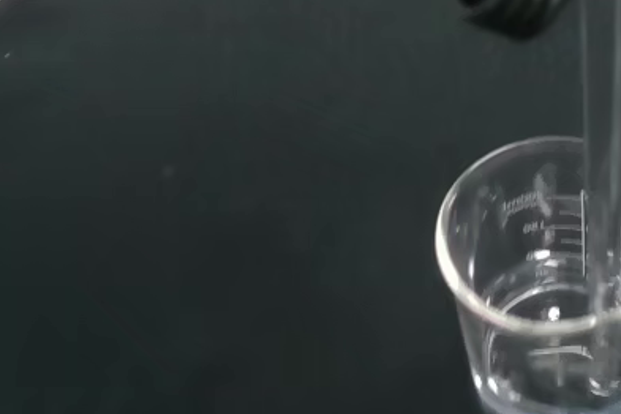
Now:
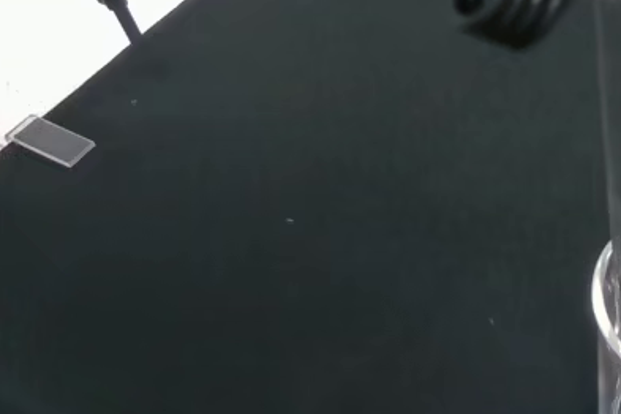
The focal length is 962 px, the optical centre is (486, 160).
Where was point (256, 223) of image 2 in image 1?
[136, 177]
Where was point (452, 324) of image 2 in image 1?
[334, 271]
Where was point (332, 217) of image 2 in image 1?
[214, 167]
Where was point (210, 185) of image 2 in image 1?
[89, 140]
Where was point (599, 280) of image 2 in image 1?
[445, 221]
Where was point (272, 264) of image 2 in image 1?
[152, 218]
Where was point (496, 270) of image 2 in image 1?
[381, 214]
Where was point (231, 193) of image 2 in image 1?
[110, 147]
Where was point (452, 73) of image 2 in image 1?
[341, 13]
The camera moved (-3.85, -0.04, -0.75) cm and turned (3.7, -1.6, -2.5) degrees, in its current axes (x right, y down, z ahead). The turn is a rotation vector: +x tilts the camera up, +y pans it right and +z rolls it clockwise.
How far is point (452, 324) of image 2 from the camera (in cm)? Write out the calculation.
Same point in image 1: (334, 271)
Lens distortion: small
With the camera's turn undone = (334, 271) rotated by (-3.7, 1.6, 2.5) degrees = (354, 328)
Parallax in x = 354 - 452 = -98 px
Pixels from centre = 354 - 486 = -132 px
Depth = (focal length × move right - pixels from centre × move ahead) / parallax = (962 × (-3.85) - (-132) × (-0.75)) / (-98) = (-3703.7 - 99) / (-98) = -3802.7 / (-98) = 38.8 cm
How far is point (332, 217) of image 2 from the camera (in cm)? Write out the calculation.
Same point in image 1: (214, 167)
Lens distortion: small
With the camera's turn undone = (214, 167) rotated by (-3.7, 1.6, 2.5) degrees = (241, 218)
Parallax in x = 241 - 332 = -91 px
Pixels from centre = 241 - 486 = -245 px
Depth = (focal length × move right - pixels from centre × move ahead) / parallax = (962 × (-3.85) - (-245) × (-0.75)) / (-91) = (-3703.7 - 183.75) / (-91) = -3887.45 / (-91) = 42.7 cm
